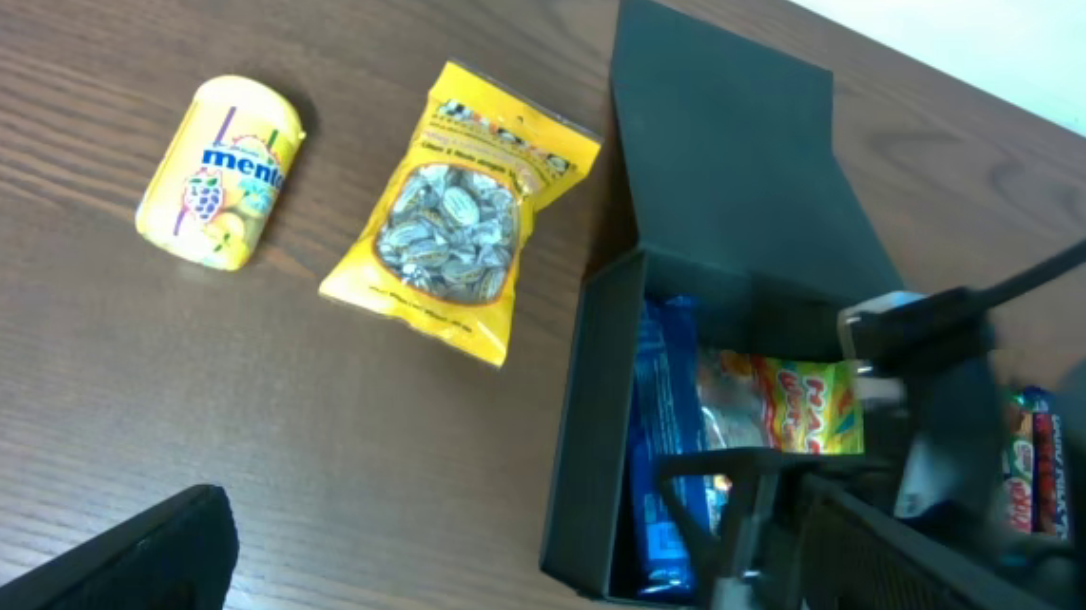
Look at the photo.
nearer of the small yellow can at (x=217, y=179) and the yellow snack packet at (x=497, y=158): The small yellow can.
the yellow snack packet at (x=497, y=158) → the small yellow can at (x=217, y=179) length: 0.151 meters.
